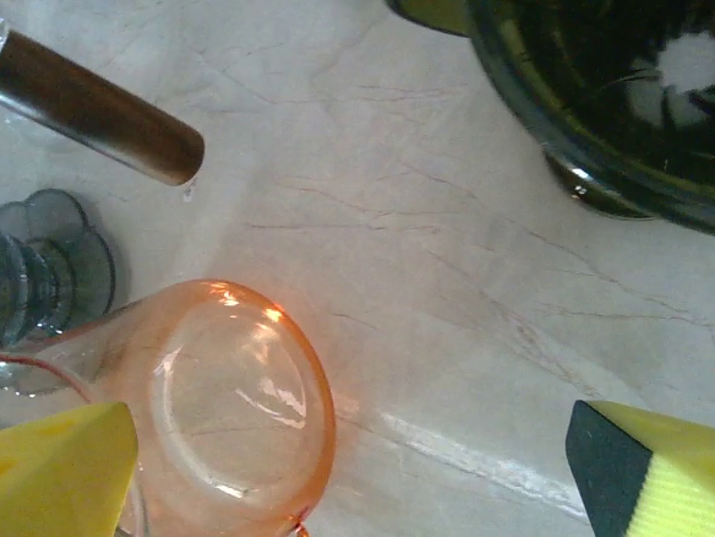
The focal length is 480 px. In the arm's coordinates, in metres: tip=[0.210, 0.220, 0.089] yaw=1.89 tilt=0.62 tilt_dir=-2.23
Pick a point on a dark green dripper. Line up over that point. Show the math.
Dark green dripper: pixel (620, 72)
Where the gripper would land: (437, 355)
Gap right in the image ~ 0.056 m
Gap up in the image ~ 0.085 m
Image right, in the arm's axes = (cos(yaw), sin(yaw)) = (cos(1.89), sin(1.89)) = (-0.314, 0.949)
Image up, in the arm's axes = (-sin(yaw), cos(yaw)) = (-0.949, -0.314)
Move = gap right * image right + gap up * image up = 0.056 * (-0.314, 0.949) + 0.085 * (-0.949, -0.314) = (-0.098, 0.026) m
New position = tip + move = (0.210, 0.220) + (-0.098, 0.026) = (0.112, 0.246) m
Length of the move = sqrt((-0.098)**2 + 0.026**2) = 0.101 m
Lined up already (within 0.02 m)? 0.101 >= 0.02, so no
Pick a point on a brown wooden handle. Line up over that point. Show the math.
Brown wooden handle: pixel (93, 108)
Where the gripper would land: (437, 355)
Gap right in the image ~ -0.084 m
Gap up in the image ~ 0.077 m
Image right, in the arm's axes = (cos(yaw), sin(yaw)) = (cos(1.89), sin(1.89)) = (-0.314, 0.949)
Image up, in the arm's axes = (-sin(yaw), cos(yaw)) = (-0.949, -0.314)
Move = gap right * image right + gap up * image up = -0.084 * (-0.314, 0.949) + 0.077 * (-0.949, -0.314) = (-0.047, -0.104) m
New position = tip + move = (0.210, 0.220) + (-0.047, -0.104) = (0.163, 0.116) m
Length of the move = sqrt((-0.047)**2 + (-0.104)**2) = 0.114 m
Lined up already (within 0.02 m)? 0.114 >= 0.02, so no
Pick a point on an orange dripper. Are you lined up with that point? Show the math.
Orange dripper: pixel (222, 403)
Where the gripper would land: (437, 355)
Gap right in the image ~ -0.091 m
Gap up in the image ~ -0.026 m
Image right, in the arm's axes = (cos(yaw), sin(yaw)) = (cos(1.89), sin(1.89)) = (-0.314, 0.949)
Image up, in the arm's axes = (-sin(yaw), cos(yaw)) = (-0.949, -0.314)
Move = gap right * image right + gap up * image up = -0.091 * (-0.314, 0.949) + (-0.026) * (-0.949, -0.314) = (0.053, -0.078) m
New position = tip + move = (0.210, 0.220) + (0.053, -0.078) = (0.263, 0.142) m
Length of the move = sqrt(0.053**2 + (-0.078)**2) = 0.094 m
Lined up (within 0.02 m)? 0.094 >= 0.02, so no
